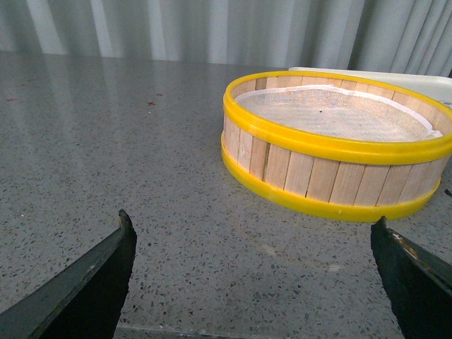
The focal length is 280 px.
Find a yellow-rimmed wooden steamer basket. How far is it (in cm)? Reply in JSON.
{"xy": [316, 174], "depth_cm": 21.0}
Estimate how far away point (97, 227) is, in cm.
20.3
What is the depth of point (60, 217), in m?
0.211
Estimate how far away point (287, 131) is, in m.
0.207
